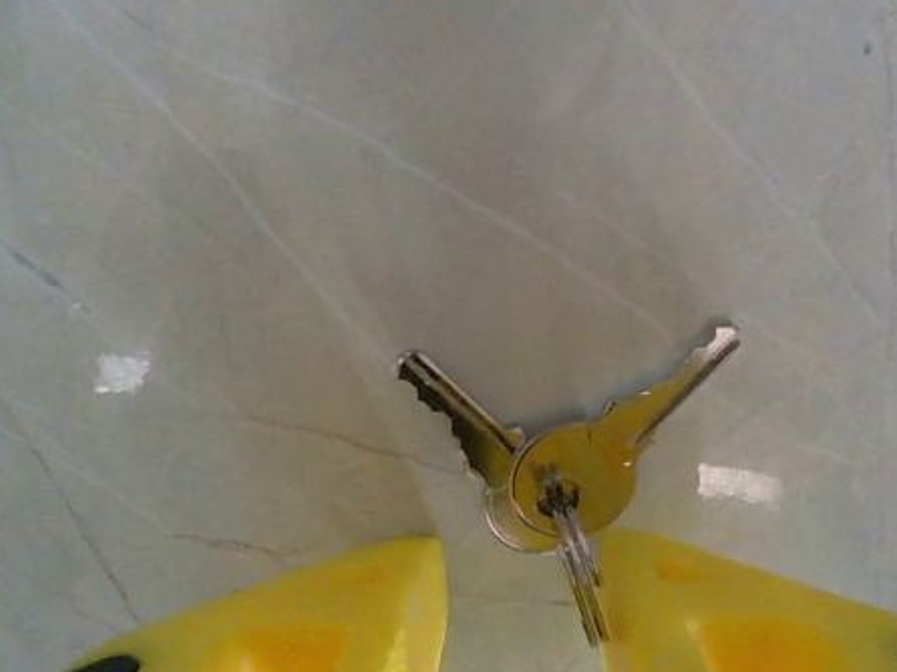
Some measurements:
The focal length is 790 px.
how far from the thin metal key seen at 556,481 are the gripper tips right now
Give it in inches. 0.6 inches
